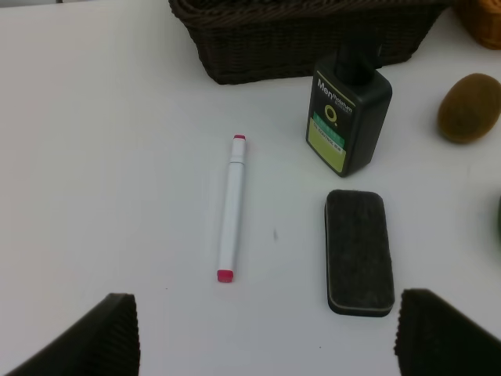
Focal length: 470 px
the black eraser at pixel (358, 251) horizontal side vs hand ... Right.
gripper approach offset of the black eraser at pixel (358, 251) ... 9 in.
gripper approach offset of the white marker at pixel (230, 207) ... 11 in.
